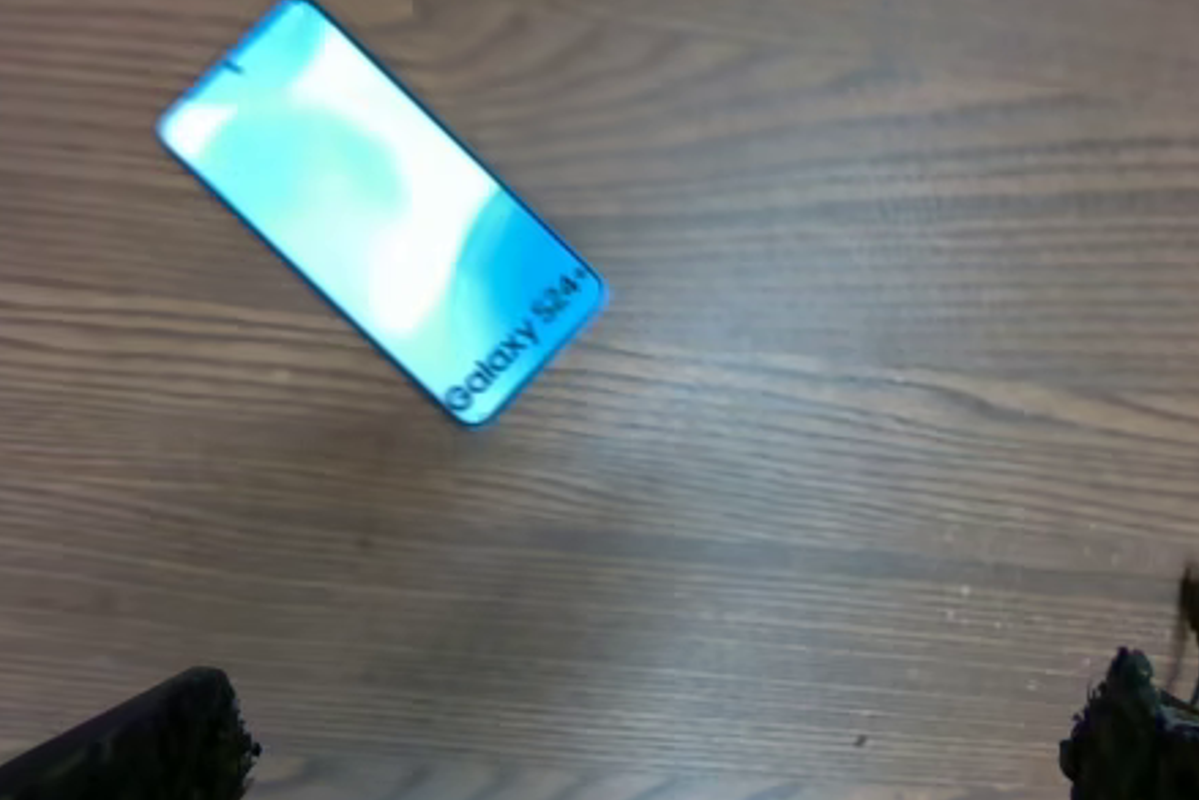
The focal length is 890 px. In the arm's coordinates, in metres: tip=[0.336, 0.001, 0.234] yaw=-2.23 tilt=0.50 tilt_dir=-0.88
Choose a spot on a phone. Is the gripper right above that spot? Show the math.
Phone: at (301, 132)
Where the gripper would land: (598, 511)
Gap right in the image: about -0.106 m
Gap up in the image: about 0.135 m
Image right, in the arm's axes = (cos(yaw), sin(yaw)) = (cos(-2.23), sin(-2.23)) = (-0.612, -0.790)
Image up, in the arm's axes = (-sin(yaw), cos(yaw)) = (0.790, -0.612)
Move = gap right * image right + gap up * image up = -0.106 * (-0.612, -0.790) + 0.135 * (0.790, -0.612) = (0.172, 0.001) m
Goal = tip + move = (0.336, 0.001) + (0.172, 0.001) = (0.508, 0.002) m
Distance to move = sqrt(0.172^2 + 0.001^2) = 0.172 m
Lined up (within 0.02 m)? 0.172 >= 0.02, so no
